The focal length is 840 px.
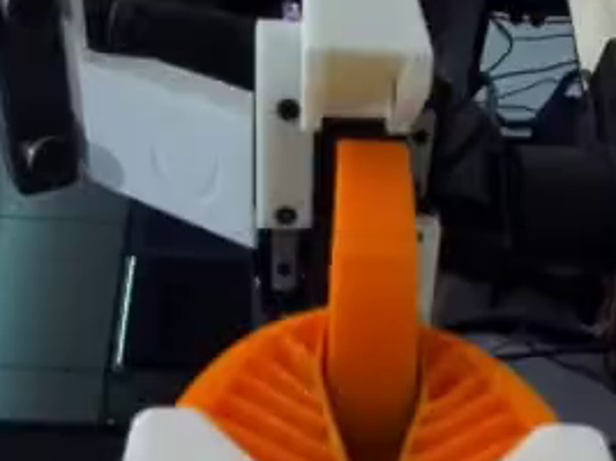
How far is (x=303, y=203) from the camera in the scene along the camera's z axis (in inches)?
11.54

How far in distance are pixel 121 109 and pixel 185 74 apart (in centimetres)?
2.9

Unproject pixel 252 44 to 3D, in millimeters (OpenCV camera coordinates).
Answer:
(-22, -76, 353)

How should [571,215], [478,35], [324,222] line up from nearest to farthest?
[324,222] → [571,215] → [478,35]

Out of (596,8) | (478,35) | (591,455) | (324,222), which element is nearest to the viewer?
(591,455)

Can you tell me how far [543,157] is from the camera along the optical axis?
42.1cm

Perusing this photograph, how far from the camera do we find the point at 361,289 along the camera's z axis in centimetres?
15.0

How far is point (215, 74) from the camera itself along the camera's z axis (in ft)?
1.146

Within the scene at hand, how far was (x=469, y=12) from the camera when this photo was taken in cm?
98.2

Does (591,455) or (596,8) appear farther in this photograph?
(596,8)

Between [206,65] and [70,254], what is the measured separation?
102.13 inches

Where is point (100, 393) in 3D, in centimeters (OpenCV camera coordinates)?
(-65.1, 51.4, 266.9)

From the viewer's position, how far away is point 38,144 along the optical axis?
0.355 metres

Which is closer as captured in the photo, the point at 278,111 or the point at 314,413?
the point at 314,413

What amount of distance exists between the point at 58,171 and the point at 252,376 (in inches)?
9.31

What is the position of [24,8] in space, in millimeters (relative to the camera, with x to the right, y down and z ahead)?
(-107, -84, 331)

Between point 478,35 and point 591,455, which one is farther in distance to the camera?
point 478,35

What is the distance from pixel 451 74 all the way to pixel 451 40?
42 millimetres

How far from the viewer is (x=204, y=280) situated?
279.7 centimetres

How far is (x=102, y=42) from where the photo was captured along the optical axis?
0.352 metres

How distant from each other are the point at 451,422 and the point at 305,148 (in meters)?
0.155

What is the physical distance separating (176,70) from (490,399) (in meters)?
0.235

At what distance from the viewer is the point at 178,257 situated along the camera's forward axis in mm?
2823
